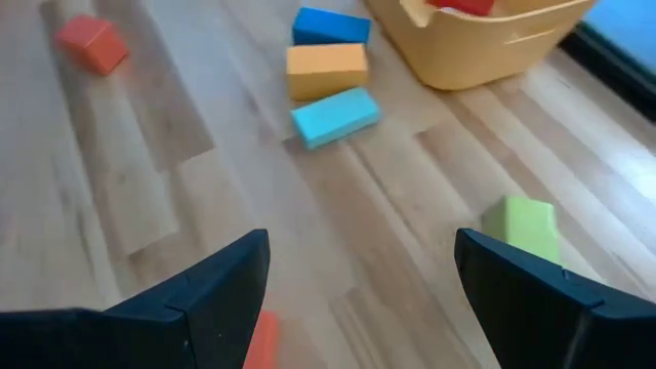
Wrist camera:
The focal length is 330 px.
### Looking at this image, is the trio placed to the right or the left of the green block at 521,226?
left

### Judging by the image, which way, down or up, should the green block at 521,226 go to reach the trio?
up

